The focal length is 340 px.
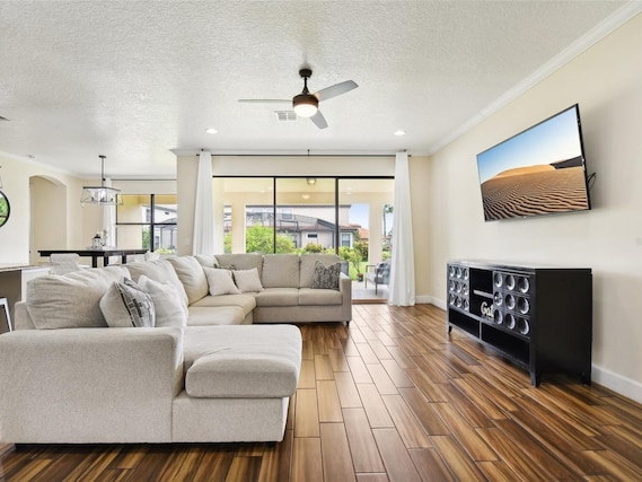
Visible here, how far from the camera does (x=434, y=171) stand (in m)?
5.76

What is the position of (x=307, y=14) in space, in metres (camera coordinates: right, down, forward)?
(-0.09, -1.51, 2.29)

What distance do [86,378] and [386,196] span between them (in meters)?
5.20

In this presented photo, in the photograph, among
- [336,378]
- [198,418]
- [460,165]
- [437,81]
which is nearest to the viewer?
[198,418]

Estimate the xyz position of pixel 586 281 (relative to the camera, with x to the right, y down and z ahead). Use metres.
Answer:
(1.97, 0.30, 2.60)

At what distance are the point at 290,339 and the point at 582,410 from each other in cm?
191

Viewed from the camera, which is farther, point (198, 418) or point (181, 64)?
point (181, 64)

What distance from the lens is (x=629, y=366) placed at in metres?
2.38

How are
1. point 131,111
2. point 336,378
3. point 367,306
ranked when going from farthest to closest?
point 367,306
point 131,111
point 336,378

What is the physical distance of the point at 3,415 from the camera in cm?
169

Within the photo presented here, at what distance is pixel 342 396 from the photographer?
7.82 ft

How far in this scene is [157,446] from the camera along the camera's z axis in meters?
1.77

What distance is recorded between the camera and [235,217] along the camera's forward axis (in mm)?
6093

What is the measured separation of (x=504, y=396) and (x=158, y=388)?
223 centimetres

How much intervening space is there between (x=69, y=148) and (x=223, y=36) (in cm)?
450

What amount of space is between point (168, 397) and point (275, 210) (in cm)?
452

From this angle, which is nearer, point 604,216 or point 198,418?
point 198,418

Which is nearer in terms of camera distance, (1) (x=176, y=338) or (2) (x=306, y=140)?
(1) (x=176, y=338)

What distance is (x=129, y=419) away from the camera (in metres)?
1.71

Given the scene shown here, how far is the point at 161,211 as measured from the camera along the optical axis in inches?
315

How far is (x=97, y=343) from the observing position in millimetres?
1692

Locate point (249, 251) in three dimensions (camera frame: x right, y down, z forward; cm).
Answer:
(-127, 18, 607)

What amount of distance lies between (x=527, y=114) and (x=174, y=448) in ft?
13.1
